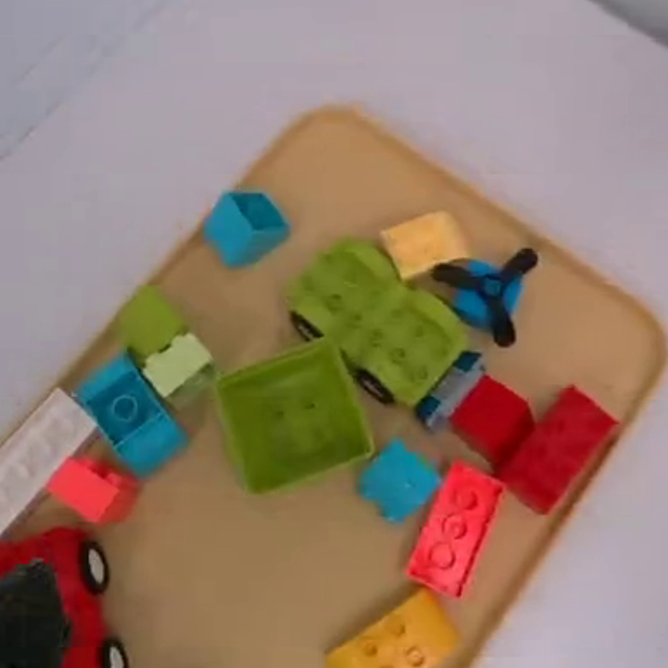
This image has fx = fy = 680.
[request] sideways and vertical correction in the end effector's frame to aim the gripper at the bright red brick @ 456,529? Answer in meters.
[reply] The sideways and vertical offset from the gripper's axis to the bright red brick @ 456,529 is 0.033 m right and 0.167 m down.
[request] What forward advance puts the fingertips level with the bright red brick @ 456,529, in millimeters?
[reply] Ignoring sideways offset, the bright red brick @ 456,529 is ahead of the fingertips along the gripper's pointing direction by 205 mm.
